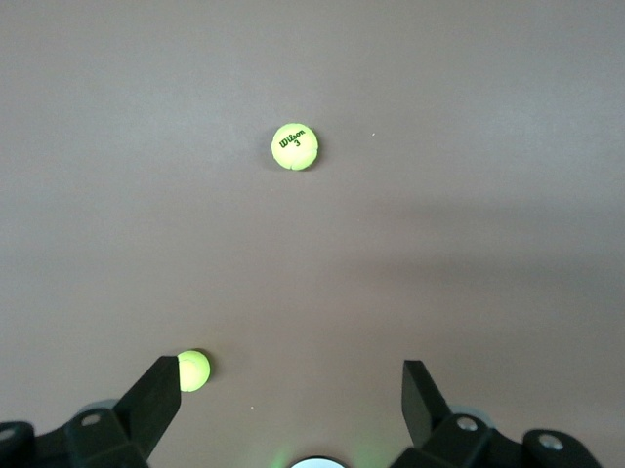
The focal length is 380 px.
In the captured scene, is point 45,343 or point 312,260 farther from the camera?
point 45,343

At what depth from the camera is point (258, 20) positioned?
565mm

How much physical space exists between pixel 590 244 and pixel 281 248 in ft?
1.660

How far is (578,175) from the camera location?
0.592m

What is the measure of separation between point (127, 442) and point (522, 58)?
67.0 centimetres

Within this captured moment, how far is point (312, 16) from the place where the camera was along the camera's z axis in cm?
56.1

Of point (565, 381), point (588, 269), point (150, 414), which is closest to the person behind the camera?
point (150, 414)

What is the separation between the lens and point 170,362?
0.474 ft

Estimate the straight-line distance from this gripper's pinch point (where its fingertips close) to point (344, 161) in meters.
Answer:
0.478

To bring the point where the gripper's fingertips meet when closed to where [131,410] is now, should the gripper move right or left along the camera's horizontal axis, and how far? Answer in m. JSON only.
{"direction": "left", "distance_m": 0.047}

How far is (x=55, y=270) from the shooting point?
65.8cm

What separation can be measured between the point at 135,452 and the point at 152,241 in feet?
1.981

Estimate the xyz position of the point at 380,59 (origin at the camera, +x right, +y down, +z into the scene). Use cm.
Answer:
(9.8, -27.0, 57.0)

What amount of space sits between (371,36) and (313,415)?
2.133 feet

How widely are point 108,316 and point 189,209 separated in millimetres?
252

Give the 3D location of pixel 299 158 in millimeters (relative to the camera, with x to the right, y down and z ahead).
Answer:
(-24, -115, 547)

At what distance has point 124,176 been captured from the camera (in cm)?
62.1

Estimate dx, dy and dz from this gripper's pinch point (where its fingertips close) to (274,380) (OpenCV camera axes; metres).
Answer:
(-0.063, 0.196, 0.520)

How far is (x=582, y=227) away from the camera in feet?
1.995

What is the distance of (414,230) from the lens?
0.620m

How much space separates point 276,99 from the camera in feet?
1.927

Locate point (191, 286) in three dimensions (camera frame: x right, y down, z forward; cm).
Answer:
(-21.4, 8.3, 65.4)

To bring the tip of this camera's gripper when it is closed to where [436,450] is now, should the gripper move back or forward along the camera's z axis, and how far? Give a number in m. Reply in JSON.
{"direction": "back", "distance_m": 0.072}

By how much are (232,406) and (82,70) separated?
62.3 cm

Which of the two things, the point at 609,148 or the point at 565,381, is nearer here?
the point at 609,148

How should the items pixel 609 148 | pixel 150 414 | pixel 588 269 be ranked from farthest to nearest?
pixel 588 269, pixel 609 148, pixel 150 414

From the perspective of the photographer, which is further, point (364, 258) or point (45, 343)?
point (45, 343)
